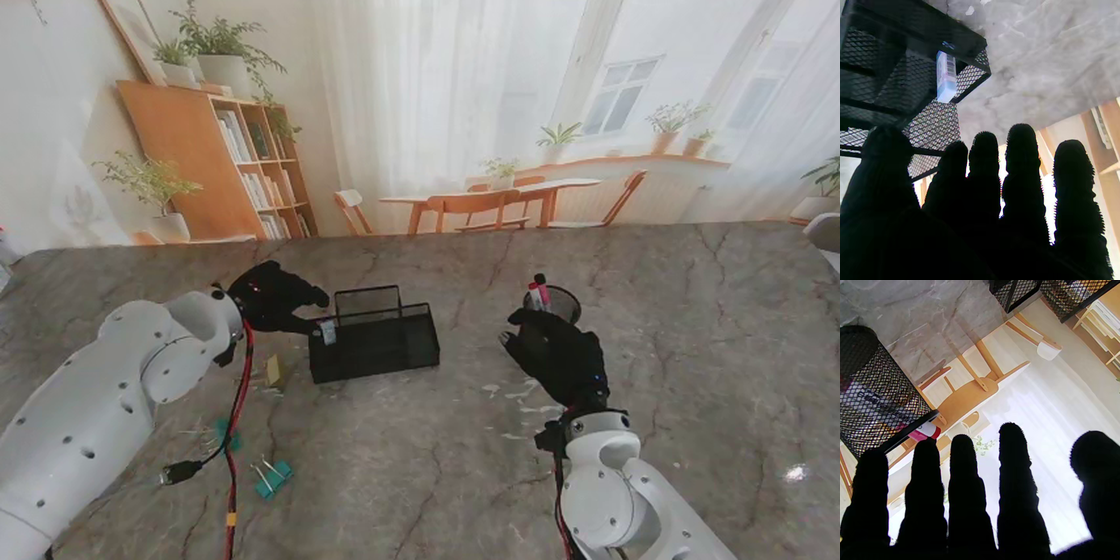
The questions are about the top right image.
Work out whether the spot at pixel [1074, 37] or the spot at pixel [907, 129] is the more distant one. spot at pixel [1074, 37]
Estimate the distance that separates the spot at pixel [942, 77] and the box at pixel [946, 76]. Measure in cm. Leave out the unit. 0.5
How far from the camera would you say the box at pixel [946, 76] is in cm? Leave out the unit. 17.4
Can you tell if the spot at pixel [957, 55] is more than 20 cm away from the camera? No
Would you say the spot at pixel [883, 36] sits under 7 cm away from the camera? No
Compute the depth of the spot at pixel [942, 77] in camera coordinates. Measure in cm. Leave out the unit. 17.6
Can you tell how far the spot at pixel [939, 151] is from the camera in cm? Leave out the unit. 17.5
